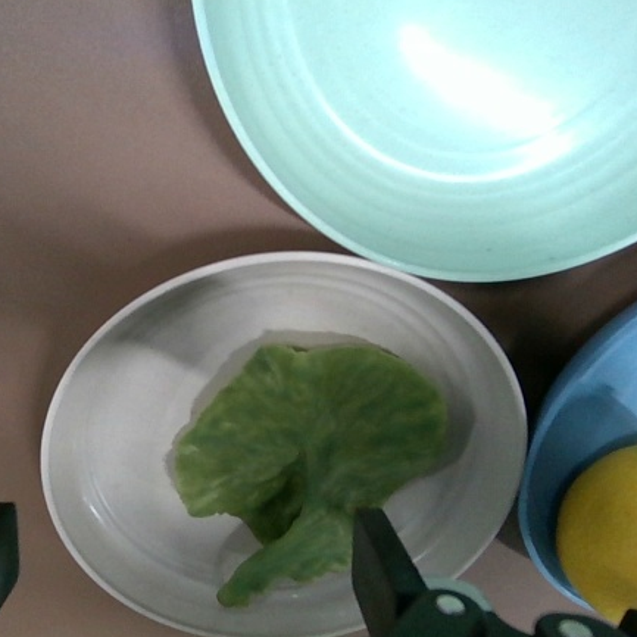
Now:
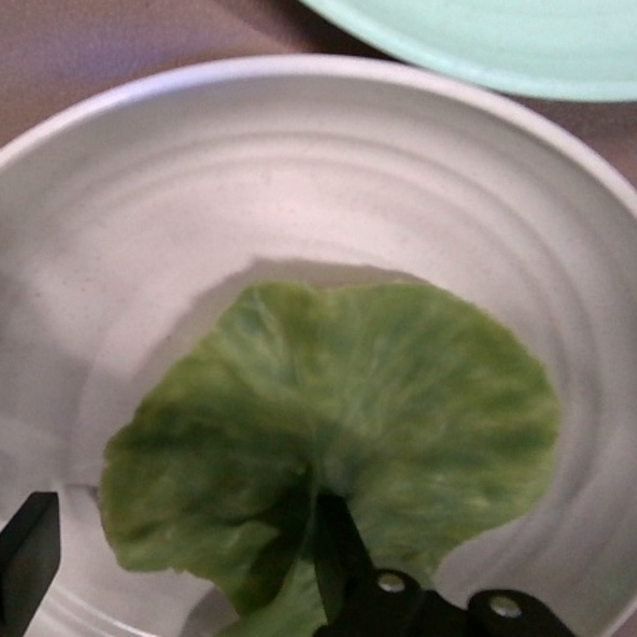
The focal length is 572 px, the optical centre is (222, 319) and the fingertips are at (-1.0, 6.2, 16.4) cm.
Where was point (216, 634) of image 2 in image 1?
[248, 558]
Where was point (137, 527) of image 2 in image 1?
[198, 490]
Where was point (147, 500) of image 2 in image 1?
[203, 474]
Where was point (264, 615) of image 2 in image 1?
[277, 544]
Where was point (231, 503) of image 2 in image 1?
[253, 474]
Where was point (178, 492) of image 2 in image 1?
[221, 468]
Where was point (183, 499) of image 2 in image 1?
[224, 472]
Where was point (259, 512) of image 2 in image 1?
[270, 478]
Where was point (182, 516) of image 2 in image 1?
[224, 482]
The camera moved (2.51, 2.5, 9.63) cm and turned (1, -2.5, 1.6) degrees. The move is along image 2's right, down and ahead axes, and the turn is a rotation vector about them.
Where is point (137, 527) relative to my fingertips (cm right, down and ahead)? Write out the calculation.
Same point in image 1: (198, 490)
Lens distortion: small
With the camera's turn undone = (198, 490) rotated by (-1, 2.5, -1.6) degrees = (228, 501)
Parallax in x = 228 - 137 = 91 px
Pixels from centre = 228 - 222 = 6 px
Depth = (focal length * move right - pixels from centre * move ahead) / parallax = (572 * 2.51 - 6 * 9.63) / 91 = (1435.72 - 57.78) / 91 = 1377.94 / 91 = 15.1 cm
Right of the camera = (x - centre x) * depth / focal length = (137 - 222) * 15.1 / 572 = -2.2 cm
Down from the camera = (y - centre y) * depth / focal length = (527 - 319) * 15.1 / 572 = 5.5 cm
From the fingertips = (right, down, depth) - fingertips = (-2.2, 5.5, 15.1) - (-1.0, 6.2, 16.4) = (-1.2, -0.7, -1.3) cm
Between the fingers? yes
